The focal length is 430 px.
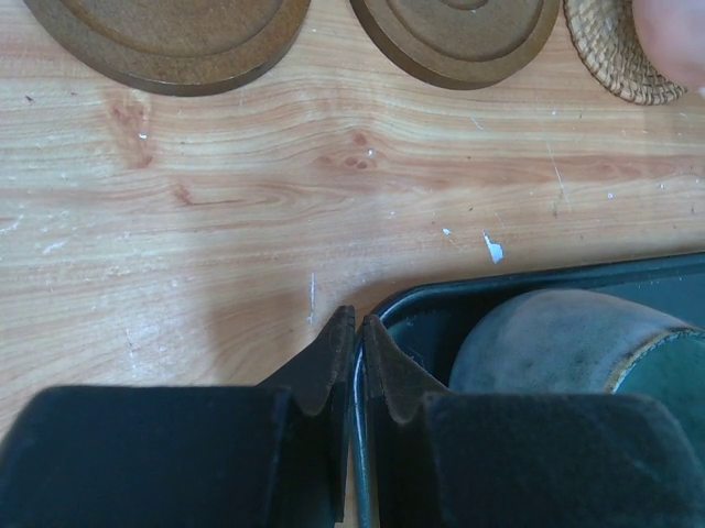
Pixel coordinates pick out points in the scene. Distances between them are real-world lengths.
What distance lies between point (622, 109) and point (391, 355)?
0.729ft

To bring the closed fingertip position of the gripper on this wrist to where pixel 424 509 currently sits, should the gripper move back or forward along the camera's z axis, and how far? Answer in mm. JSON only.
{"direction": "back", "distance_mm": 110}

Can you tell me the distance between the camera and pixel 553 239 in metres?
0.224

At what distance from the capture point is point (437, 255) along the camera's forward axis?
203 millimetres

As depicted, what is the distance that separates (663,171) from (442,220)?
0.487ft

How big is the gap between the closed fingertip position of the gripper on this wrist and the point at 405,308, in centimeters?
3.6

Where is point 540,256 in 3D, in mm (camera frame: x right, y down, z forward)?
(93, -6, 221)

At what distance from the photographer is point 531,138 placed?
0.218 metres

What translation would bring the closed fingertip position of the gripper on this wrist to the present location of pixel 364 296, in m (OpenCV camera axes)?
(0.003, -0.006, 0.043)

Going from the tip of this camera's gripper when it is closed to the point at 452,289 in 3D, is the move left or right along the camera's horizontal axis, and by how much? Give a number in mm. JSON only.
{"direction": "right", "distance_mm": 39}

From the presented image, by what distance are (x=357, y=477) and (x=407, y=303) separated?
77mm

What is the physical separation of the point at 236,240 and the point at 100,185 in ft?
0.174

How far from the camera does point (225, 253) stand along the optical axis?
174 millimetres

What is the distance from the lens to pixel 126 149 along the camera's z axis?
0.162 metres

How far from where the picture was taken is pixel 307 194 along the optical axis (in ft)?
0.602

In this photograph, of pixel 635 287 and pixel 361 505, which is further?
pixel 635 287

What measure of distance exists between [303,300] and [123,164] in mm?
87

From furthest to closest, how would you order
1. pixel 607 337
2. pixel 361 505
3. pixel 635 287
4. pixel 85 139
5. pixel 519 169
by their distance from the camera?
pixel 635 287 → pixel 519 169 → pixel 361 505 → pixel 85 139 → pixel 607 337

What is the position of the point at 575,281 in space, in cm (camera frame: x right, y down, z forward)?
(10.3, 0.6, 20.3)

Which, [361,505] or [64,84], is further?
[361,505]

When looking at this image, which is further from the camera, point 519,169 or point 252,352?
point 519,169

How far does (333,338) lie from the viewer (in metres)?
0.113

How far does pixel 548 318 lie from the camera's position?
0.509ft

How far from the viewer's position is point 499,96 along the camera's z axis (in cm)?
21.2

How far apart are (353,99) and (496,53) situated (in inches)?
2.86

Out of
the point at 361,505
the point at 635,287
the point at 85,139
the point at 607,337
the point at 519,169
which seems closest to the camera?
the point at 607,337

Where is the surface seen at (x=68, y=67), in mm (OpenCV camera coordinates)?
(-106, -73, 155)
